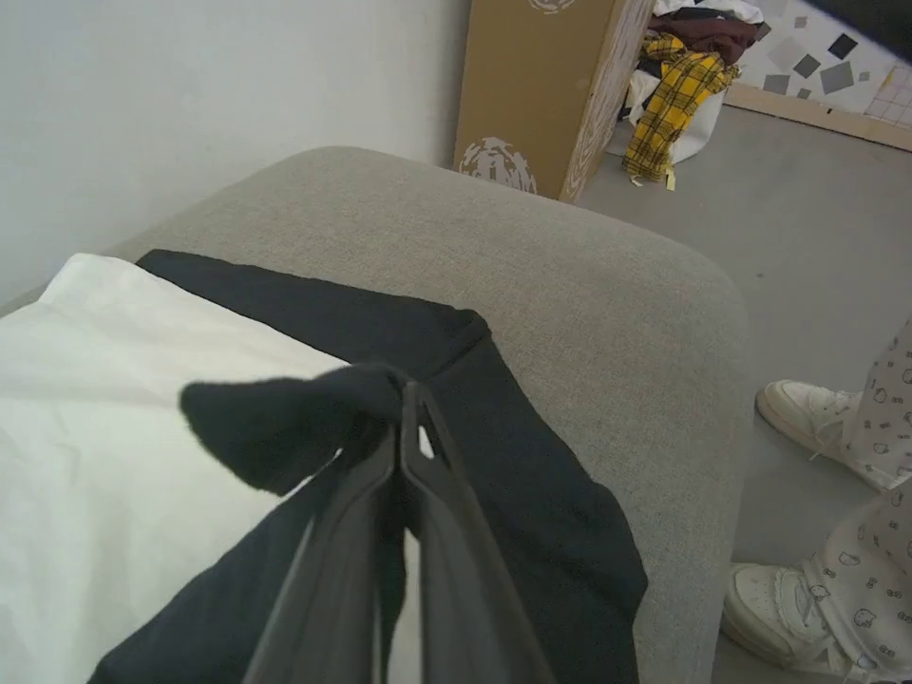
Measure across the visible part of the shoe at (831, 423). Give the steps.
Physical size ~ 10.3 cm
Edges: (816, 455), (846, 392)
Size in the image = sqrt((846 - 816)**2 + (455 - 392)**2) = 70 px
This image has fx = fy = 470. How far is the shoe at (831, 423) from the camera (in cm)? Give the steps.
Depth = focal length * physical size / size in the image = 470 * 10.3 / 70 = 69.2 cm
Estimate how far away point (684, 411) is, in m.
0.295
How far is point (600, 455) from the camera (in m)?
0.266
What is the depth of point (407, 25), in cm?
81.0
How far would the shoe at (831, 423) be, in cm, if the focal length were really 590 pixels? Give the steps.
Depth = focal length * physical size / size in the image = 590 * 10.3 / 70 = 86.8 cm
